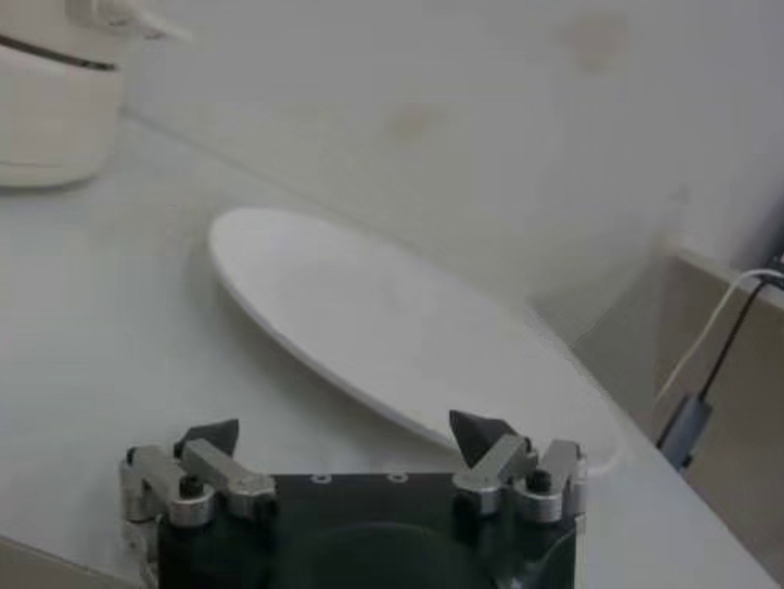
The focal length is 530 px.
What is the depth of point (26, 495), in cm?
16.0
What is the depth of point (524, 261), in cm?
73.4
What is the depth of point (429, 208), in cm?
70.8
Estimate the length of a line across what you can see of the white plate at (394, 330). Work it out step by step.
Actual size ≈ 29.0 cm
Edges: (213, 227), (616, 460)
Size in the image = √((616 − 213)² + (460 − 227)²) = 466 px
